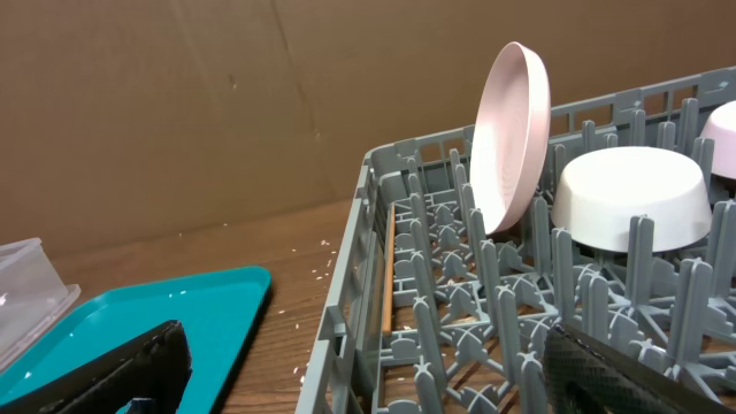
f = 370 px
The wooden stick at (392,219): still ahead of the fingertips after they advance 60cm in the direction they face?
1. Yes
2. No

2

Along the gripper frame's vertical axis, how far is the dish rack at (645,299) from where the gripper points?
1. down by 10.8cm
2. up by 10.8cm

1

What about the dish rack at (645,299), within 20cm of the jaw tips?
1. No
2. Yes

1

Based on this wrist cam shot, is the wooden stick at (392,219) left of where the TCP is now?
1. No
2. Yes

1

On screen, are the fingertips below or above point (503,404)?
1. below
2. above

2

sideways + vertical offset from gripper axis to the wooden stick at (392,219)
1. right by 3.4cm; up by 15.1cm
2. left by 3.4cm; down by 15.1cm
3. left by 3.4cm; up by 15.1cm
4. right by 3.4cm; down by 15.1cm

4

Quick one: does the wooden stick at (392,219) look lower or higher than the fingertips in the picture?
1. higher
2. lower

1

